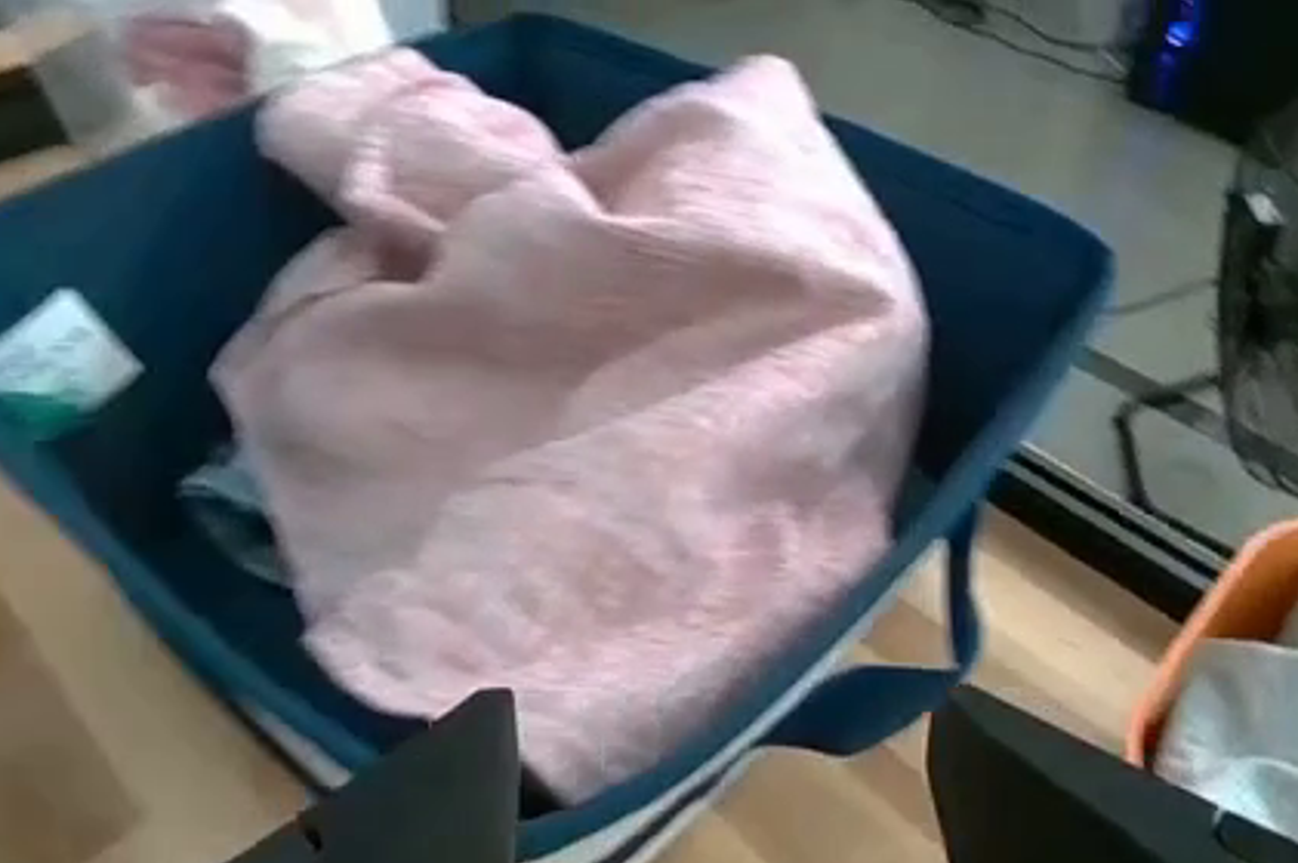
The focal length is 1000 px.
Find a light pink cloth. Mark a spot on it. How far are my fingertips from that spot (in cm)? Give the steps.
Where the fingertips would meet: at (744, 724), depth ≈ 10.9 cm
Light pink cloth: at (568, 377), depth ≈ 29.1 cm
Ahead = object depth − fingertip depth = 29.1 − 10.9 = 18.2 cm
Right of the fingertips ≈ -3.3 cm
Down from the fingertips ≈ -7.0 cm
Distance = √(ahead² + right² + down²) = √(18.2² + (-3.3)² + (-7.0)²) = 19.8 cm
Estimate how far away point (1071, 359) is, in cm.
27.8
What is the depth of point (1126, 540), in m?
0.385
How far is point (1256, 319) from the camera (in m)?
1.427
